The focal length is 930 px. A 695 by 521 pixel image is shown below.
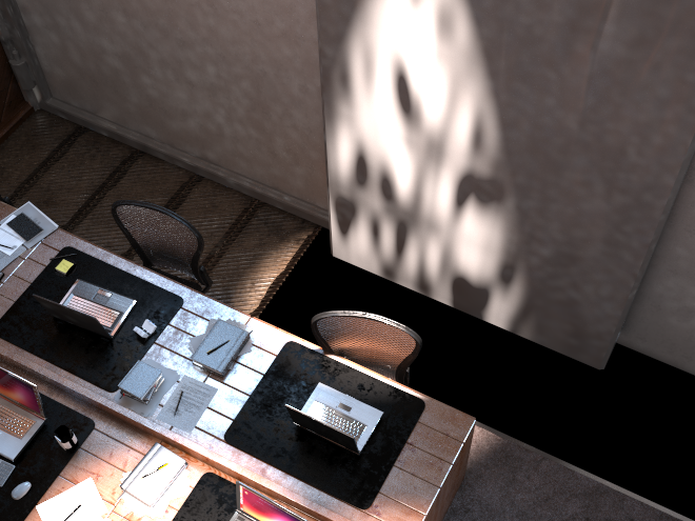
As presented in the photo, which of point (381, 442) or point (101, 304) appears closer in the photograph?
point (381, 442)

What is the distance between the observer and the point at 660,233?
476cm

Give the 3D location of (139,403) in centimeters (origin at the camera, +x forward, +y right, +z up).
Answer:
(488, -109, -75)

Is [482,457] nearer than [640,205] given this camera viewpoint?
No

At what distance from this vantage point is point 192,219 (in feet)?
21.6

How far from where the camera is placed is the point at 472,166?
489cm

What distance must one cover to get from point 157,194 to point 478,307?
2484 millimetres

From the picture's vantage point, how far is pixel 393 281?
6.07 metres

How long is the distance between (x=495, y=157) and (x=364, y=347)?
121 cm

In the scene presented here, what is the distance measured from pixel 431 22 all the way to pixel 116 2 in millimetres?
2485

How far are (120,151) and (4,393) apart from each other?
263cm

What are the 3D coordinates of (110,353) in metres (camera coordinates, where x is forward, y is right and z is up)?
(5.07, -1.29, -0.50)

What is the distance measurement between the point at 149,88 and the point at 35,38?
0.96m

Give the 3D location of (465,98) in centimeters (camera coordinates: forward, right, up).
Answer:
(455, 57, 78)

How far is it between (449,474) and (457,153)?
1.65 m

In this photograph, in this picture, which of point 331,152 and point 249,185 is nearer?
point 331,152

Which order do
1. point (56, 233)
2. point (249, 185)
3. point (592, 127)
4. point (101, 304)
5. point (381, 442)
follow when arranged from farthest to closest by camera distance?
point (249, 185) → point (56, 233) → point (101, 304) → point (381, 442) → point (592, 127)

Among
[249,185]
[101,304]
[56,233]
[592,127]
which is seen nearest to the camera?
[592,127]

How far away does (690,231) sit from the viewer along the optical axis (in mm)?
4906

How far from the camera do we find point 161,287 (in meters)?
5.32

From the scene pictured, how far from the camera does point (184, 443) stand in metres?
4.64

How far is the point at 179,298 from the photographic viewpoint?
5.27 meters

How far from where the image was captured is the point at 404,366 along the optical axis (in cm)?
497
